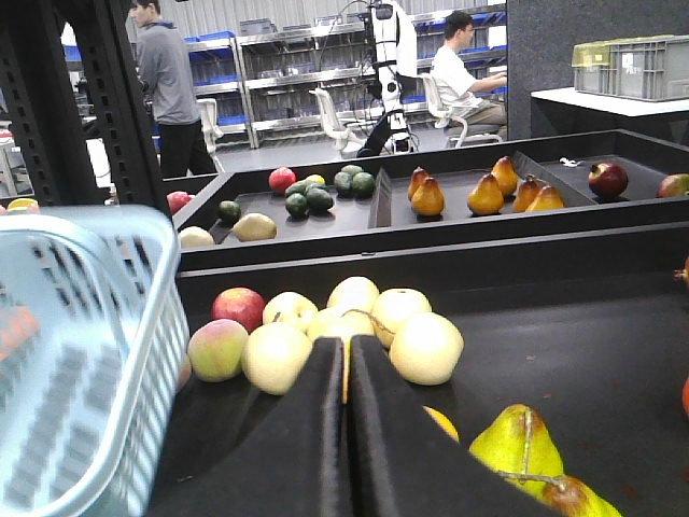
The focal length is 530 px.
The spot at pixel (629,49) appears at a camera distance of 212.7 centimetres.
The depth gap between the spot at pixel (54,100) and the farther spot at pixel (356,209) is 50.2 centimetres.
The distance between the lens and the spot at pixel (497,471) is 39.0 centimetres.
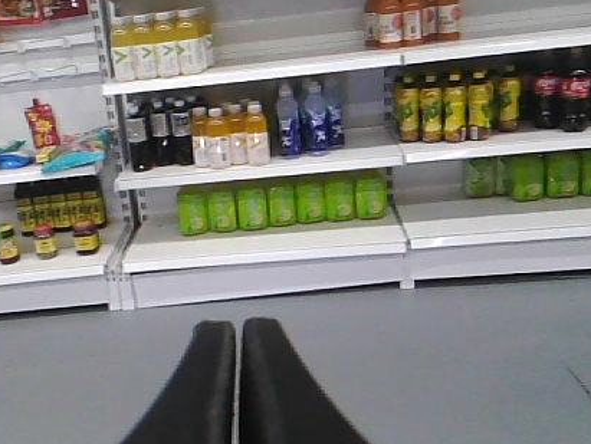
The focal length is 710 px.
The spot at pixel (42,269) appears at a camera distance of 219.1 centimetres.
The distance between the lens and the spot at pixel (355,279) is 220.6 centimetres.
